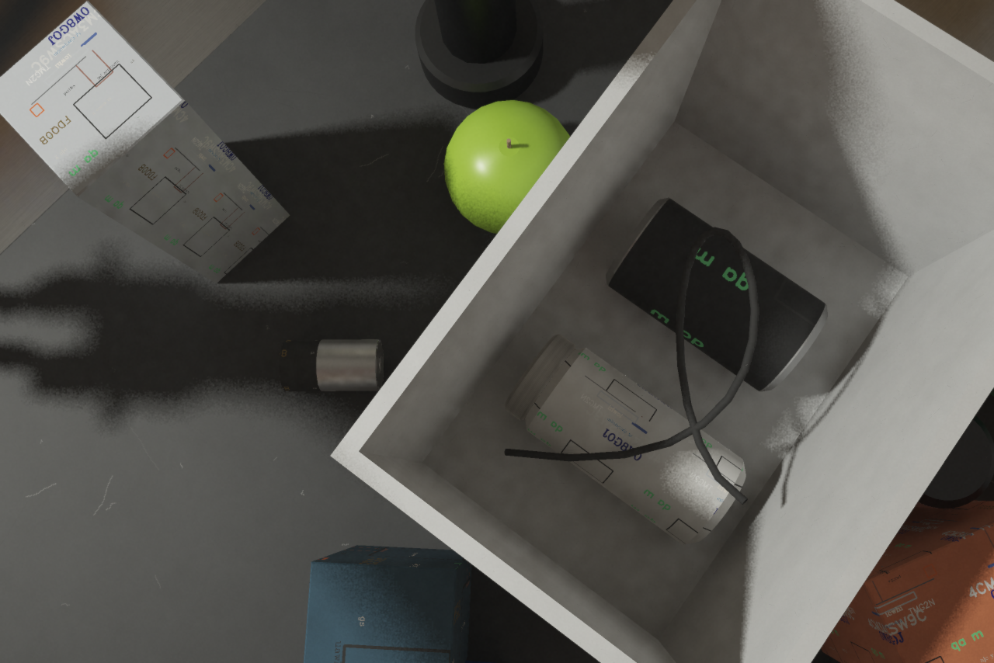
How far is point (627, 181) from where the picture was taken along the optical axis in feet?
1.962

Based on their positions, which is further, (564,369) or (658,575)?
(658,575)

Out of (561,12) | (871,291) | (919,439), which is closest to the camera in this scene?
(919,439)

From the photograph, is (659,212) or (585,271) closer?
(659,212)

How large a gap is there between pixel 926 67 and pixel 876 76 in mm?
30

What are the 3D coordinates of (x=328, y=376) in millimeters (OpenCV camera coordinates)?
(-105, 28, 571)

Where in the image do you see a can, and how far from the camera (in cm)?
[716, 295], 53.2 cm

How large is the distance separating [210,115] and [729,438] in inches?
16.27

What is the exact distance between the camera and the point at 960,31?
1.503 metres

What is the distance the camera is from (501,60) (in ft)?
1.956

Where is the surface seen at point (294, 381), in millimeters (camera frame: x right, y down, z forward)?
(-127, 31, 574)

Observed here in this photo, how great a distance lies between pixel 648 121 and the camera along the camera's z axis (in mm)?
507

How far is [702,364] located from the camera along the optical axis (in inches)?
23.27

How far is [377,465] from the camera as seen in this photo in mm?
373

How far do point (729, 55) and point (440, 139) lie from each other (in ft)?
0.683

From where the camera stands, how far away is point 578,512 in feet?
1.899

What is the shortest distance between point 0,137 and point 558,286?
131.7 centimetres

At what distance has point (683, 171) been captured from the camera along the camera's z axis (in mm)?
612
